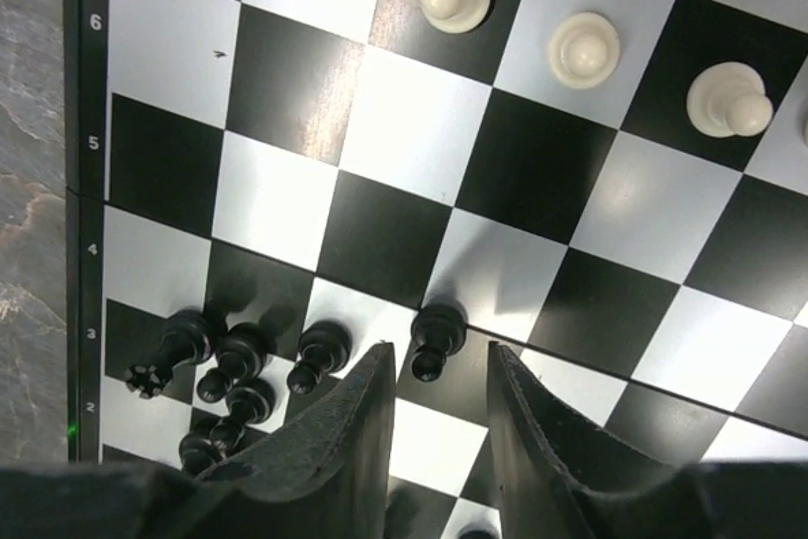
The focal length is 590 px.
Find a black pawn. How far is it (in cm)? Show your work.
Pixel: (324, 344)
Opposite edges: (301, 337), (328, 373)
Apparent size = √((328 - 301)² + (373 - 337)²) = 45 px
True size ≈ 1.3 cm
Distance = focal length × true size / apparent size = 590 × 1.3 / 45 = 17.0 cm
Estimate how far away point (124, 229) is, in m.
0.171
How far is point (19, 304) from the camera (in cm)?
21.1
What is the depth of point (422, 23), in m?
0.135
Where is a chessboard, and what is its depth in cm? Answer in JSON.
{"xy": [343, 164], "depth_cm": 15.3}
